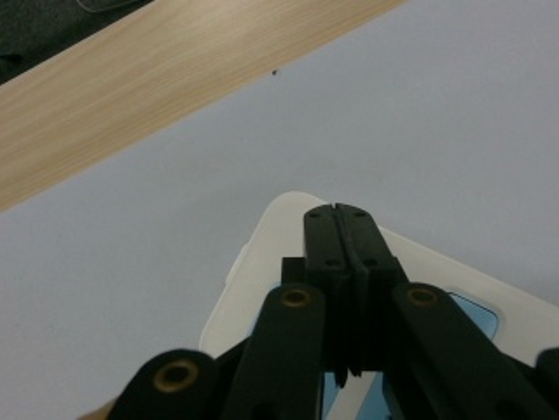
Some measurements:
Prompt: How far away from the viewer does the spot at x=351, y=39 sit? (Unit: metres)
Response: 0.176 metres

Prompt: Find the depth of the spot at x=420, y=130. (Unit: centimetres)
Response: 15.8 centimetres

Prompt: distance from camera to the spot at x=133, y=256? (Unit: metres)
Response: 0.176 metres

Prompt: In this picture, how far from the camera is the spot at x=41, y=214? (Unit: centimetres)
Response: 19.3 centimetres

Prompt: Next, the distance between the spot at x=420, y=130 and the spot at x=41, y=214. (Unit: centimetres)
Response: 18.4 centimetres

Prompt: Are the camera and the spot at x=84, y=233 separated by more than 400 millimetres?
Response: no

